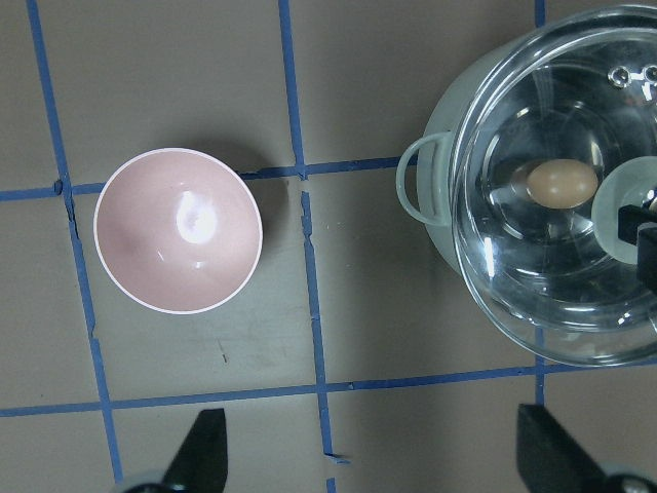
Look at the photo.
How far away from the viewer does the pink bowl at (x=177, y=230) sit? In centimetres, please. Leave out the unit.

48.2

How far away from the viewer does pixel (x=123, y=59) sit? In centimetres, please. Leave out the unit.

45.9

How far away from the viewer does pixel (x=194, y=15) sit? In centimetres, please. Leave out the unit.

45.2

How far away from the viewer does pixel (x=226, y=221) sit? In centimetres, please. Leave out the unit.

47.7

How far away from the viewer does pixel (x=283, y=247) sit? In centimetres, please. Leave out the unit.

49.3

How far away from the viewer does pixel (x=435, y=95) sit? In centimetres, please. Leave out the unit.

46.7

